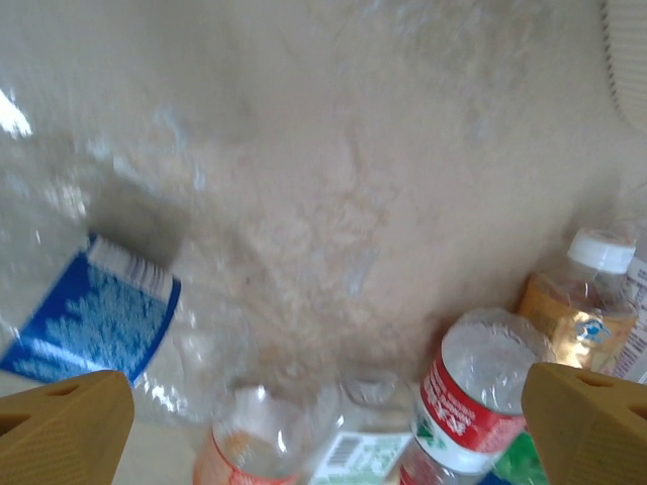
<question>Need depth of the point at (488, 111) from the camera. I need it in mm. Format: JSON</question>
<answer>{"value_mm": 195}</answer>
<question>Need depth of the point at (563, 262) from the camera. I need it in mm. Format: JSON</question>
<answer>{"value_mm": 242}</answer>
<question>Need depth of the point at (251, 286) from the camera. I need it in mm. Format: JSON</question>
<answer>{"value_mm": 207}</answer>
